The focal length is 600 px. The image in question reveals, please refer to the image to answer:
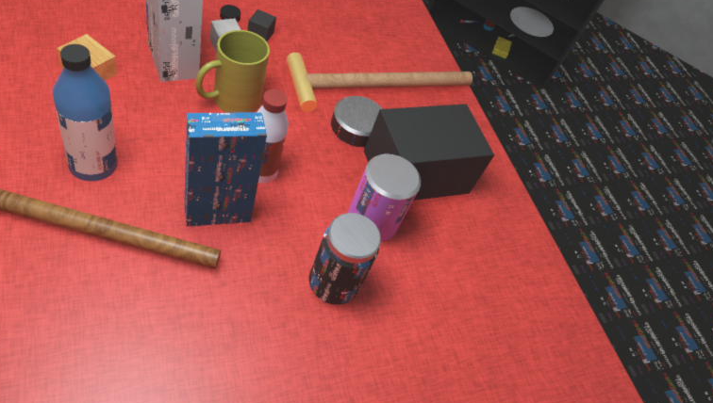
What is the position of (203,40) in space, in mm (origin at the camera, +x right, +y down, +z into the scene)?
(-256, -270, 991)

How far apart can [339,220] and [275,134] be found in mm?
157

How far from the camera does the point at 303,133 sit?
922mm

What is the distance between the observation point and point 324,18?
3.622 feet

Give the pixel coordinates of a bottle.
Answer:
(274, 133)

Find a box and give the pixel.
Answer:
(174,23)

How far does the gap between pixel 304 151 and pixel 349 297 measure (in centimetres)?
25.8

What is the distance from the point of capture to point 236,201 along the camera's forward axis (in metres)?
0.76

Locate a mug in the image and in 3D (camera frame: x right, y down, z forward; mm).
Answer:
[237,77], at (-170, -177, 850)

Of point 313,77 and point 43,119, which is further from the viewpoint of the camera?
point 313,77

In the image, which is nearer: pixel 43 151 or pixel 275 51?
pixel 43 151

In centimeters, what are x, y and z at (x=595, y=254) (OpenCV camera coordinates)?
(81.9, 18.3, 207.8)

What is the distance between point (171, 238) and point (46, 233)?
151 mm

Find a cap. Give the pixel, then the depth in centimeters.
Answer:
(230,12), 102.8 centimeters

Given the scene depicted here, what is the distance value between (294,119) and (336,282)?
32.6cm

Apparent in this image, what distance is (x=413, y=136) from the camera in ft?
2.76

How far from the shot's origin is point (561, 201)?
2.19m

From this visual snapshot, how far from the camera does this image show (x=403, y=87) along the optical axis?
1.04 meters

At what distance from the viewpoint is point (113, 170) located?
2.608ft

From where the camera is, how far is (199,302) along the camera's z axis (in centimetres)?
71.9
